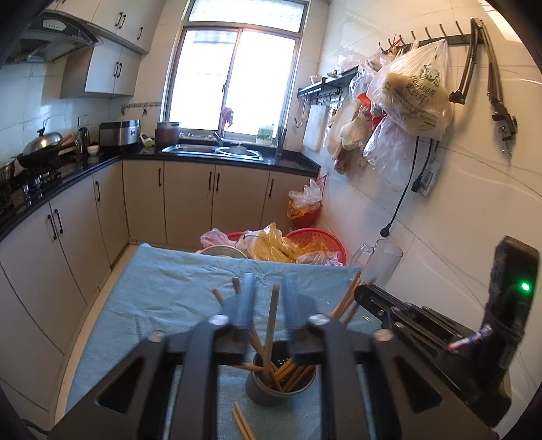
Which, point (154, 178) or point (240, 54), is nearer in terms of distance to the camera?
point (154, 178)

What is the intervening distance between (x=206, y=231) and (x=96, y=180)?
0.898m

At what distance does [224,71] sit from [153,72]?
2.193ft

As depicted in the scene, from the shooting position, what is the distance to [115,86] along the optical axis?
1027mm

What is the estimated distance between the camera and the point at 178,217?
145.0 cm

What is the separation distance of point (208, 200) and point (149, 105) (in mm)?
1139

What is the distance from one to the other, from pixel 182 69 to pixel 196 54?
0.200m

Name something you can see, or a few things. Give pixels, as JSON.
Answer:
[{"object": "window", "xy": [234, 78]}]

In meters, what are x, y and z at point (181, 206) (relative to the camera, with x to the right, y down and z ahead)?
(-0.634, -0.138, 1.412)

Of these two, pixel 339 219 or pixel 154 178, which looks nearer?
pixel 339 219

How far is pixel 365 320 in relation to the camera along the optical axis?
421mm

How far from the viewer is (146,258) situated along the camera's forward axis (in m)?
0.457

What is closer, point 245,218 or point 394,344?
point 394,344

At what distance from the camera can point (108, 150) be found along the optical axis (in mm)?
1111

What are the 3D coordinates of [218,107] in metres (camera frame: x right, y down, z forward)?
(-0.471, -1.093, 1.672)

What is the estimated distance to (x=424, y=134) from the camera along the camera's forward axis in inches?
16.94

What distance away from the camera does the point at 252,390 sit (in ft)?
0.730

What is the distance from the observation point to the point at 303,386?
199 mm
